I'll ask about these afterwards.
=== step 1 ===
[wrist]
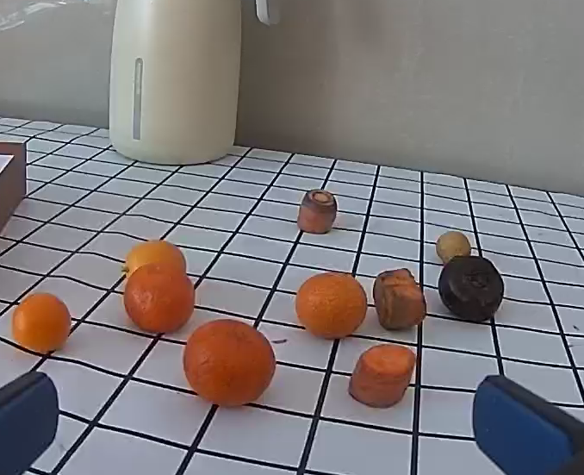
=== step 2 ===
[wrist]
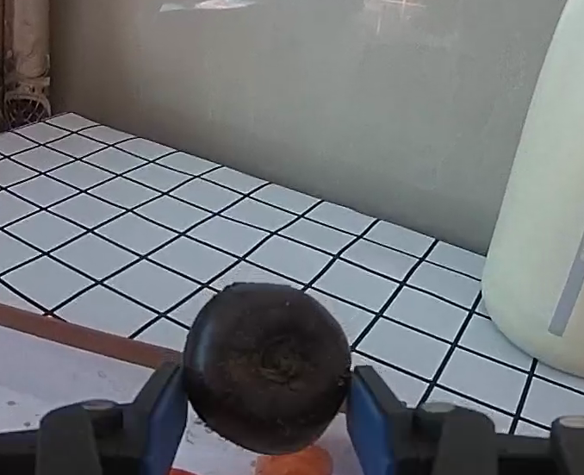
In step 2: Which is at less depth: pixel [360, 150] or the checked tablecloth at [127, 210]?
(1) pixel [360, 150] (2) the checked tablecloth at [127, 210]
2
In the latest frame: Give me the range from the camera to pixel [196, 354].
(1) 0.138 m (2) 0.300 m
1
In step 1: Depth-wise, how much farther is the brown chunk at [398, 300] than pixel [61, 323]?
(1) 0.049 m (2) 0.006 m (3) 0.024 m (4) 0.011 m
1
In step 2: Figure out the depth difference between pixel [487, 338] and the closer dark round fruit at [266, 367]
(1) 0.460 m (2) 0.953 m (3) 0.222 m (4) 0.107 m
3
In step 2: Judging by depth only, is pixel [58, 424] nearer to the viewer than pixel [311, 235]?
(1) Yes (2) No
1
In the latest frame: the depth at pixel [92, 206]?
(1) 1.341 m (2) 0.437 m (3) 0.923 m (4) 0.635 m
2
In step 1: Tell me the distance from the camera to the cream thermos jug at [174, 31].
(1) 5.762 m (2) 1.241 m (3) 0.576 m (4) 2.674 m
3
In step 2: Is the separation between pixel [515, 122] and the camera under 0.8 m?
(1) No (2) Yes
2
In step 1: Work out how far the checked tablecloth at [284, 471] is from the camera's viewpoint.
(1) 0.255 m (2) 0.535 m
1
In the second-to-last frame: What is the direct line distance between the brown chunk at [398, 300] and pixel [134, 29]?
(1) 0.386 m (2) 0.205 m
1
